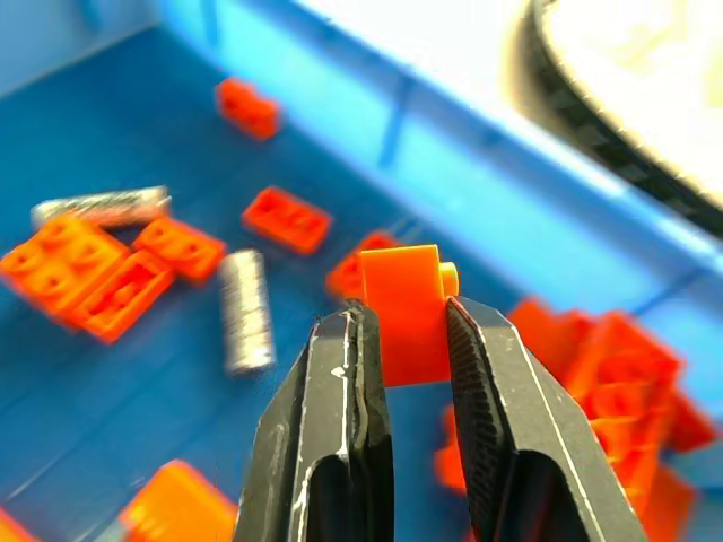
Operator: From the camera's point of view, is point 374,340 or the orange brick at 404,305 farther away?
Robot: orange brick at 404,305
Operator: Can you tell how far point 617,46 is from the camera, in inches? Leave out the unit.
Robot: 11.0
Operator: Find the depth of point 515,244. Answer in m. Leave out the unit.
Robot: 0.177
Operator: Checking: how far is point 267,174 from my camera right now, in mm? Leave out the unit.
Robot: 207
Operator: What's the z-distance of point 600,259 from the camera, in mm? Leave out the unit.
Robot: 156
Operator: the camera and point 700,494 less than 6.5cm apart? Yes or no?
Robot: no
